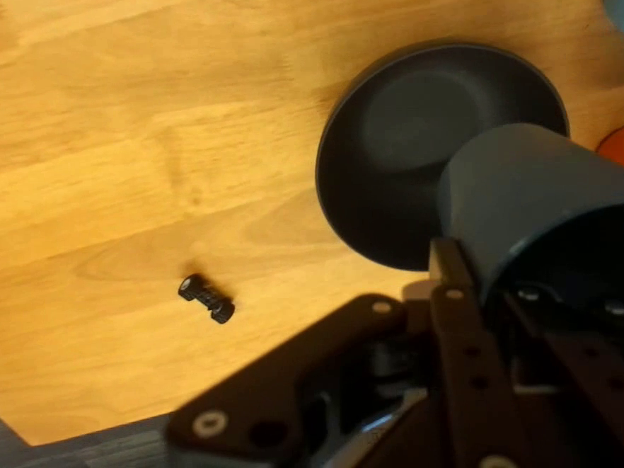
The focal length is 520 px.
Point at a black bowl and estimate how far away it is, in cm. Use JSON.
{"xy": [438, 93], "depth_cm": 37.5}
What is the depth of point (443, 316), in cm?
11.4
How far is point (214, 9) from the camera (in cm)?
33.0
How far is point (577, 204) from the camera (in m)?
0.128
